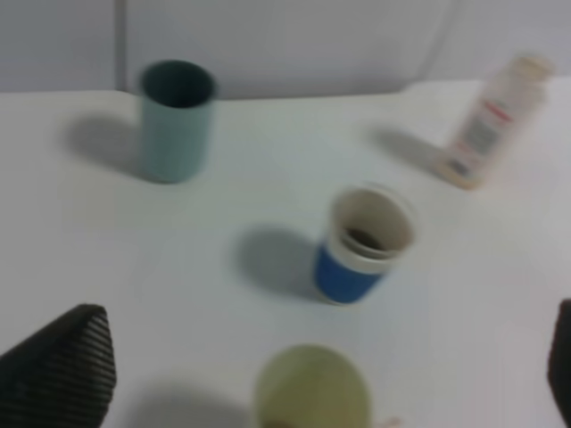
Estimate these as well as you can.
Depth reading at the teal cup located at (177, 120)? roughly 46.9 cm
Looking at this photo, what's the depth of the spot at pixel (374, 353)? roughly 45.9 cm
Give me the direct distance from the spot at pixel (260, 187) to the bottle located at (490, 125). roughly 24.0 cm
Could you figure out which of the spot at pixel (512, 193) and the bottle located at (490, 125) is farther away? the spot at pixel (512, 193)
